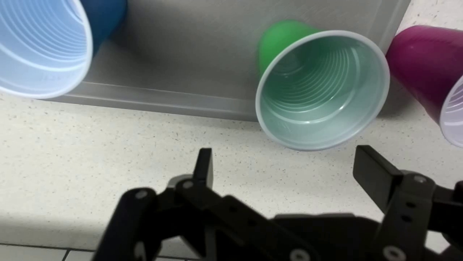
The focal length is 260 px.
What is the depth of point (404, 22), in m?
0.278
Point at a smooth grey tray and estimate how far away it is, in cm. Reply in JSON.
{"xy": [174, 66], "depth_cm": 28.8}
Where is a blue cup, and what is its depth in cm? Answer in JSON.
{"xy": [55, 31], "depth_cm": 22.2}
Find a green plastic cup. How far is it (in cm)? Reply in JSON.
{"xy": [323, 87], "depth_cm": 24.7}
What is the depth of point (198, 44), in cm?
27.6
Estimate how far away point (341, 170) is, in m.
0.390
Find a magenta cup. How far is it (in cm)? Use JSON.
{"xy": [425, 53], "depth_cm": 23.6}
